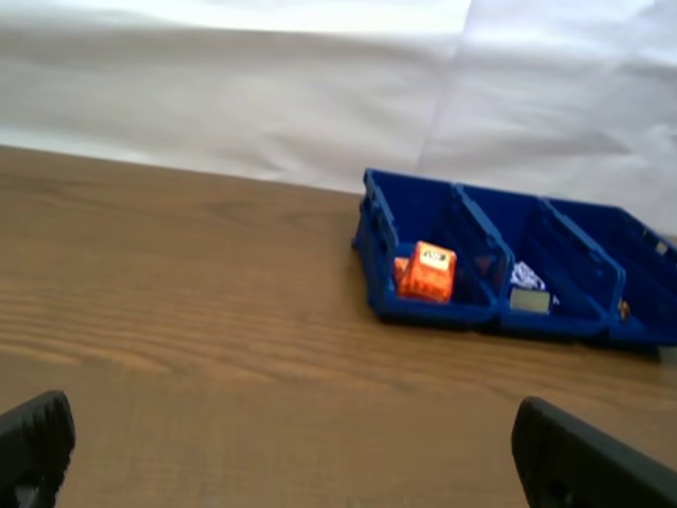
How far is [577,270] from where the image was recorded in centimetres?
45.0

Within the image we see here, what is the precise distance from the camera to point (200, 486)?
0.244 m

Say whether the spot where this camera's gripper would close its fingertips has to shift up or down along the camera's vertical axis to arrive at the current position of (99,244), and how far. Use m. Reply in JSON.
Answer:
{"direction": "up", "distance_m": 0.045}

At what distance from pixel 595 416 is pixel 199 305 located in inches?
12.52

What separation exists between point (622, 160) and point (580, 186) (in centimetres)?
5.9

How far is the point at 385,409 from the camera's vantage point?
322mm

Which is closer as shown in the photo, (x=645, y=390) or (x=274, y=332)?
(x=274, y=332)

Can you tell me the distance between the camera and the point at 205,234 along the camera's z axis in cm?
46.4

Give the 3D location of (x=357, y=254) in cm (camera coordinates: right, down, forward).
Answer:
(1.9, 0.1, 49.7)

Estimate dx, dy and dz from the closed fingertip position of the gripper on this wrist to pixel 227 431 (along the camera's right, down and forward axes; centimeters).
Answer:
(-5.7, 7.4, 18.1)

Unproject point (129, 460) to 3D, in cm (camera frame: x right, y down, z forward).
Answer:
(-11.8, 11.7, 24.4)

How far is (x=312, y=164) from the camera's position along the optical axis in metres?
0.600

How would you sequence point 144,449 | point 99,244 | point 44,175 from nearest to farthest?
point 144,449 → point 99,244 → point 44,175

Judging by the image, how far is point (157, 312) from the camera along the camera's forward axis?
1.149 feet

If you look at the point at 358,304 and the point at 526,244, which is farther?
the point at 526,244

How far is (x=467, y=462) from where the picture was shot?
0.302 metres

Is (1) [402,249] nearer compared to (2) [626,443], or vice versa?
(2) [626,443]

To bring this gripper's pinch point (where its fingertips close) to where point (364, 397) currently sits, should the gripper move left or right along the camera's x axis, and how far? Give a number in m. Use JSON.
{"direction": "right", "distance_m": 0.029}

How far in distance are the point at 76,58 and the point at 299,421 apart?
47.6 cm

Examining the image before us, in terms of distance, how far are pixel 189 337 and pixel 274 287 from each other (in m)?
0.100

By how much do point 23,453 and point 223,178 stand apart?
1.761 feet

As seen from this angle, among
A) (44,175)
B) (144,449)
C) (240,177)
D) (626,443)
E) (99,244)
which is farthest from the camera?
(240,177)

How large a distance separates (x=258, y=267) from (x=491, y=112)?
1.194ft

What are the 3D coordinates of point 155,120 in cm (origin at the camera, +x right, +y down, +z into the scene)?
(-22.6, -16.6, 54.4)

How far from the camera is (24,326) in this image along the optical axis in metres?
0.305

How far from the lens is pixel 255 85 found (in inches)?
21.12

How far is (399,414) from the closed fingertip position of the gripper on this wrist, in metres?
0.244
